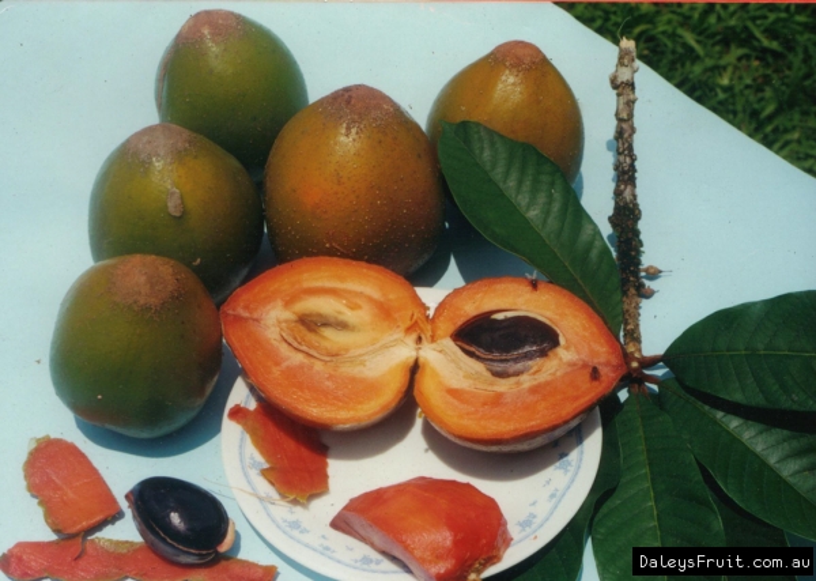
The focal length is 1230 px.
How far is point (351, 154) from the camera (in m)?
0.63
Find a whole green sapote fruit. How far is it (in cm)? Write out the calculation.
Pixel: (354, 184)
Opposite edges: (280, 132), (437, 242)
Size in the image = √((437 - 280)² + (242 - 132)²) = 192 px
Physical size ≈ 10.0 cm
Distance from the camera = focal length · physical size / size in the image = 1230 · 10.0 / 192 = 64.1 cm
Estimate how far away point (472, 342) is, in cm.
61.5
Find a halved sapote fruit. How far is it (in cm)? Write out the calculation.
Pixel: (327, 339)
Opposite edges: (221, 314), (414, 355)
Size in the image = √((414 - 221)² + (355 - 314)²) = 197 px
Physical size ≈ 9.9 cm
Distance from the camera = focal length · physical size / size in the image = 1230 · 9.9 / 197 = 61.8 cm
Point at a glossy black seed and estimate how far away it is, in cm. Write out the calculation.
Pixel: (506, 342)
Opposite edges: (452, 338), (559, 343)
Size in the image = √((559 - 452)² + (343 - 338)²) = 107 px
Physical size ≈ 5.3 cm
Distance from the camera = focal length · physical size / size in the image = 1230 · 5.3 / 107 = 60.9 cm
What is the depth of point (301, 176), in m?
0.64
